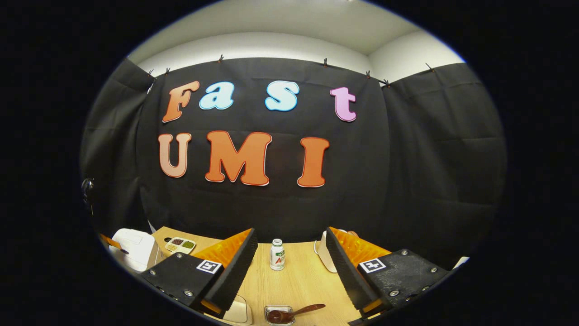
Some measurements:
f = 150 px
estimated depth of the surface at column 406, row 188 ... 685 millimetres.
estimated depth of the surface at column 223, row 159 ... 731 millimetres.
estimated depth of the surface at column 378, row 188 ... 860 millimetres.
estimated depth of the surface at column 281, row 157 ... 771 millimetres.
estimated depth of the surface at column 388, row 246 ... 674 millimetres.
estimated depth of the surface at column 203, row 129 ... 707 millimetres.
